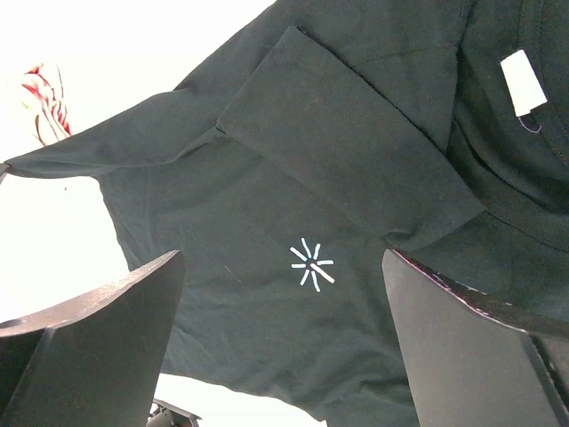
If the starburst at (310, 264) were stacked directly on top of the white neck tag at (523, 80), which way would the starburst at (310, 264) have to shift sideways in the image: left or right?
right
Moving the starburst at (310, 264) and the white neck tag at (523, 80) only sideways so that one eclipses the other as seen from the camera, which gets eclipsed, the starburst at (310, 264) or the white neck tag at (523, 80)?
the starburst
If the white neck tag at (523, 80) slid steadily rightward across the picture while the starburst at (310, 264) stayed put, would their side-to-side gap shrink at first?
no
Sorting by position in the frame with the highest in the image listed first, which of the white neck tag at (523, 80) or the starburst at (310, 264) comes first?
the white neck tag
